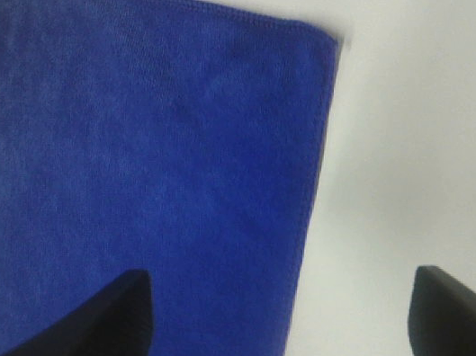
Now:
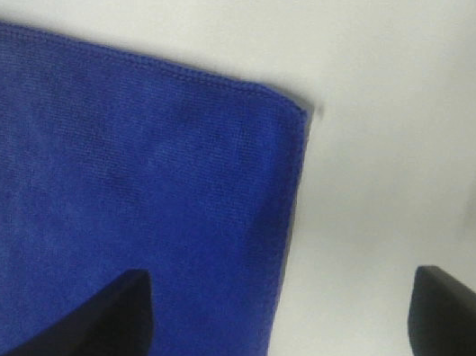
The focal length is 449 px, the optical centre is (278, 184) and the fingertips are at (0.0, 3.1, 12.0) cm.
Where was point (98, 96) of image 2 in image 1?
[165, 38]
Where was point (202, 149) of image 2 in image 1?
[250, 80]
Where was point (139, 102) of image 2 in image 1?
[199, 41]
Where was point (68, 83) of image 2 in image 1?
[140, 27]
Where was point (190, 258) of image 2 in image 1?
[240, 174]
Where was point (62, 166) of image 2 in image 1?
[135, 98]
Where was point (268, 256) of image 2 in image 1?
[305, 167]
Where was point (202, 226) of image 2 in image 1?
[251, 144]
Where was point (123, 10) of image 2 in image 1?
out of view
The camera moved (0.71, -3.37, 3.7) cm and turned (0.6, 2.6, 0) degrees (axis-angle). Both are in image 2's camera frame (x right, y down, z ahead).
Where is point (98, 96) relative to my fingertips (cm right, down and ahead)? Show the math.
In image 1: (165, 38)
Lens distortion: small
With the camera's turn undone = (165, 38) rotated by (-0.6, -2.6, 0) degrees = (143, 41)
Parallax in y = 41 - 96 = -55 px
Pixels from centre = 41 - 184 = -143 px
Depth = (focal length * move down - pixels from centre * move ahead) / parallax = (449 * (-3.37) - (-143) * 3.7) / (-55) = (-1513.13 - (-529.1)) / (-55) = -984.03 / (-55) = 17.9 cm
Right of the camera = (x - centre x) * depth / focal length = (98 - 278) * 17.9 / 449 = -7.2 cm
Down from the camera = (y - centre y) * depth / focal length = (96 - 184) * 17.9 / 449 = -3.5 cm
Offset = (right, down, depth) - fingertips = (-7.2, -3.5, 17.9) - (0.0, 3.1, 12.0) = (-7.2, -6.6, 5.9) cm
Would the fingertips close on that exact spot? no
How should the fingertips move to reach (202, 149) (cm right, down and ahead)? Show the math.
In image 1: (250, 80)
Lens distortion: small
With the camera's turn undone = (250, 80) rotated by (-0.6, -2.6, 0) degrees = (230, 85)
Parallax in y = 85 - 149 = -64 px
Pixels from centre = 85 - 184 = -99 px
Depth = (focal length * move down - pixels from centre * move ahead) / parallax = (449 * (-3.37) - (-99) * 3.7) / (-64) = (-1513.13 - (-366.3)) / (-64) = -1146.83 / (-64) = 17.9 cm
Right of the camera = (x - centre x) * depth / focal length = (202 - 278) * 17.9 / 449 = -3.0 cm
Down from the camera = (y - centre y) * depth / focal length = (149 - 184) * 17.9 / 449 = -1.4 cm
Offset = (right, down, depth) - fingertips = (-3.0, -1.4, 17.9) - (0.0, 3.1, 12.0) = (-3.0, -4.5, 5.9) cm
Would the fingertips close on that exact spot? no
